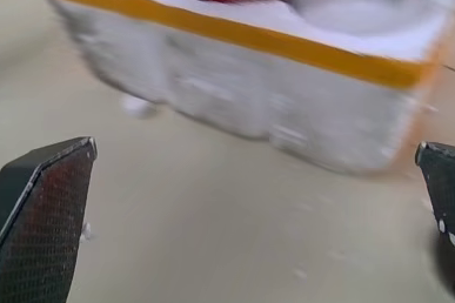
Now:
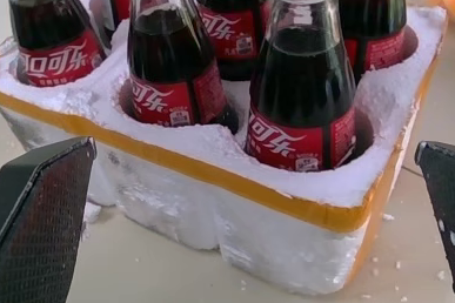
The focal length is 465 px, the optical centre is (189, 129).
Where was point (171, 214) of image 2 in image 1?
[225, 98]
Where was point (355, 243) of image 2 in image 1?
[412, 108]
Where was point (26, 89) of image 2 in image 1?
out of view
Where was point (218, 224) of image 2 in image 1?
[273, 102]
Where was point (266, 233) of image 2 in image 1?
[324, 102]
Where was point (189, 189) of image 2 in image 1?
[249, 65]
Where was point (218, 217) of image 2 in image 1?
[275, 94]
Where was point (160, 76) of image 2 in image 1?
out of view
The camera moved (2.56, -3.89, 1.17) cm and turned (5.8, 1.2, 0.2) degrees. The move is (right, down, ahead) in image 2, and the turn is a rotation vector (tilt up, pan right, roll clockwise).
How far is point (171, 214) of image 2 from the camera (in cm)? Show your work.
Match in image 1: (225, 98)
Lens distortion: small
Without the rotation = (225, 98) rotated by (-5.8, -1.2, -0.2) degrees = (215, 145)
Shift in y = 145 − 214 = -69 px
Pixels from centre = 145 − 129 = 16 px
Depth = (focal length × move down − pixels from centre × move ahead) ÷ shift = (465 × (-3.89) − 16 × 1.17) ÷ (-69) = (-1808.85 − 18.72) ÷ (-69) = -1827.57 ÷ (-69) = 26.5 cm
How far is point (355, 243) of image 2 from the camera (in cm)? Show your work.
Match in image 1: (412, 108)
Lens distortion: small
Without the rotation = (412, 108) rotated by (-5.8, -1.2, -0.2) degrees = (400, 154)
Shift in y = 154 − 243 = -89 px
Pixels from centre = 154 − 129 = 25 px
Depth = (focal length × move down − pixels from centre × move ahead) ÷ shift = (465 × (-3.89) − 25 × 1.17) ÷ (-89) = (-1808.85 − 29.25) ÷ (-89) = -1838.1 ÷ (-89) = 20.7 cm
